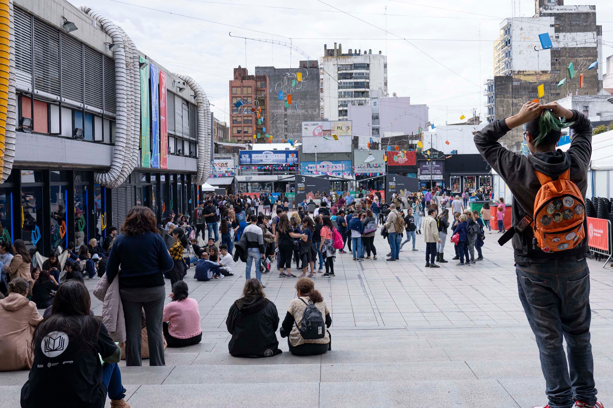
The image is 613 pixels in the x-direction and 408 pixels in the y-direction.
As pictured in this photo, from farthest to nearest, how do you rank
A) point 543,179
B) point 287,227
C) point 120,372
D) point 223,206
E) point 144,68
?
point 223,206 > point 144,68 > point 287,227 > point 120,372 > point 543,179

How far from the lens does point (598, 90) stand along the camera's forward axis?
70.1 metres

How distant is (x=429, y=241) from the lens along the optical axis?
15.1 meters

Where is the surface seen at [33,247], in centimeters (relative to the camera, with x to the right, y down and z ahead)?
(-688, 109, 1373)

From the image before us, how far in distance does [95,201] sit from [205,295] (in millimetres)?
7957

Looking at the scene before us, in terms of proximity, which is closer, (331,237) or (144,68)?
(331,237)

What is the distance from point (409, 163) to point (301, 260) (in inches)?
1707

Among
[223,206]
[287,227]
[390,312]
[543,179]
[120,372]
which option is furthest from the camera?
[223,206]

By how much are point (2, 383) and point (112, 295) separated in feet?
4.36

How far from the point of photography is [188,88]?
28.8m

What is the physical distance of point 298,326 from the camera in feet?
20.3

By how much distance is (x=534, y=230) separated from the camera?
106 inches

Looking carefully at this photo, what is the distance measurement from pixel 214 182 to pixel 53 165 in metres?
32.0

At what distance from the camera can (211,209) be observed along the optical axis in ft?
66.4

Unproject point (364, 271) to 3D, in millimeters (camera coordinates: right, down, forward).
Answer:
(1561, 1833, 14711)

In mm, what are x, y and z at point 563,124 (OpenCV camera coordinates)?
(1356, -419, 2885)

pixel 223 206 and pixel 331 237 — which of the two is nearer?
pixel 331 237

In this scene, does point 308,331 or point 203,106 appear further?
point 203,106

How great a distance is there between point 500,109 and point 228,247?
199 ft

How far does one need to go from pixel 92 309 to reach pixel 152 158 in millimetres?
12078

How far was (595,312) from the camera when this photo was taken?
9.21 metres

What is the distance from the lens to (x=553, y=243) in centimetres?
265

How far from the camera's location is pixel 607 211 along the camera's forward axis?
14516 millimetres
